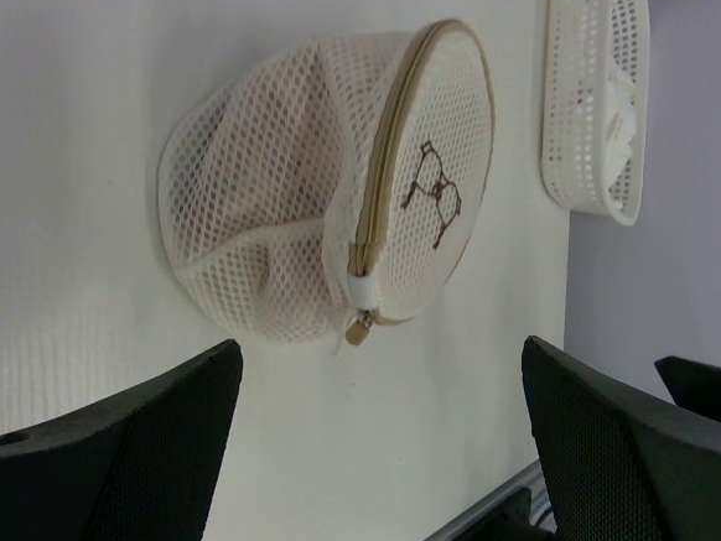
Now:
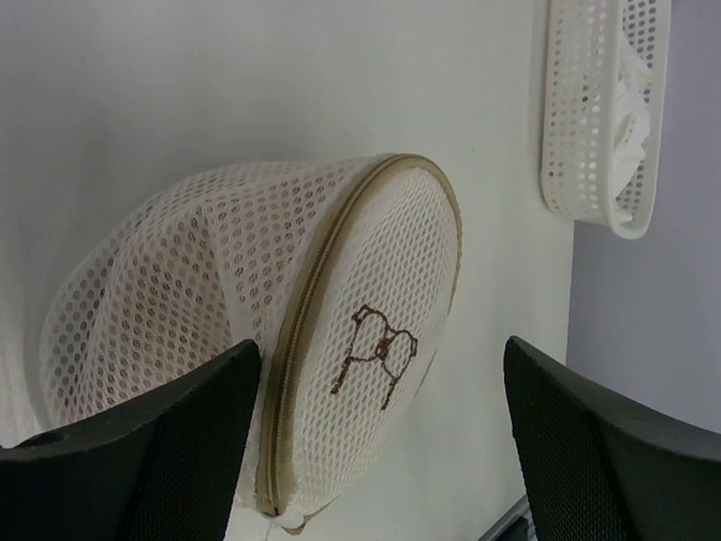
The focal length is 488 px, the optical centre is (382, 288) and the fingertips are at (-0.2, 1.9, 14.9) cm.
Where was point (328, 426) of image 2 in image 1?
[397, 236]
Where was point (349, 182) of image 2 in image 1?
[425, 29]
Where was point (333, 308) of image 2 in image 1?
[410, 128]
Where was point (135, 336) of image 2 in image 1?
[249, 144]
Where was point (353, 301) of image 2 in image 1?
[422, 132]
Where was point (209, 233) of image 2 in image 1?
[321, 56]
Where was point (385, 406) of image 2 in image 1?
[436, 247]
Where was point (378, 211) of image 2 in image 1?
[442, 60]
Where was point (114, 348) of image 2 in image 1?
[232, 154]
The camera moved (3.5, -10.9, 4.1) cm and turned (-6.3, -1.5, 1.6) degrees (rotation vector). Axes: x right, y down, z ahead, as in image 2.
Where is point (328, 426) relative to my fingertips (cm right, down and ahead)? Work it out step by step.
Match in image 1: (397, 236)
Lens distortion: small
Corrected for the turn = (397, 236) rotated by (6.3, 1.5, -1.6) degrees = (408, 180)
Parallax in y = 180 − 426 = -246 px
Pixels from centre = 180 − 288 = -108 px
Depth = (focal length × move down − pixels from centre × move ahead) / parallax = (488 × (-10.9) − (-108) × 4.1) / (-246) = (-5319.2 − (-442.8)) / (-246) = -4876.4 / (-246) = 19.8 cm
Right of the camera = (x − centre x) × depth / focal length = (328 − 382) × 19.8 / 488 = -2.2 cm
Down from the camera = (y − centre y) × depth / focal length = (426 − 288) × 19.8 / 488 = 5.6 cm
Offset = (right, down, depth) − fingertips = (-2.2, 5.6, 19.8) − (-0.2, 1.9, 14.9) = (-2.0, 3.7, 4.9) cm
Is that point where the fingertips would close? no
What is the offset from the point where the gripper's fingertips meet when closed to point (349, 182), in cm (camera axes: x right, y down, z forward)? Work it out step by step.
Match in image 1: (425, 29)
Lens distortion: small
Corrected for the turn = (425, 29) rotated by (6.3, 1.5, -1.6) degrees = (433, -47)
Parallax in y = -47 − 182 = -229 px
Pixels from centre = -47 − 288 = -335 px
Depth = (focal length × move down − pixels from centre × move ahead) / parallax = (488 × (-10.9) − (-335) × 4.1) / (-229) = (-5319.2 − (-1373.5)) / (-229) = -3945.7 / (-229) = 17.2 cm
Right of the camera = (x − centre x) × depth / focal length = (349 − 382) × 17.2 / 488 = -1.2 cm
Down from the camera = (y − centre y) × depth / focal length = (182 − 288) × 17.2 / 488 = -3.7 cm
Offset = (right, down, depth) − fingertips = (-1.2, -3.7, 17.2) − (-0.2, 1.9, 14.9) = (-1.0, -5.6, 2.3) cm
Is that point where the fingertips would close? no
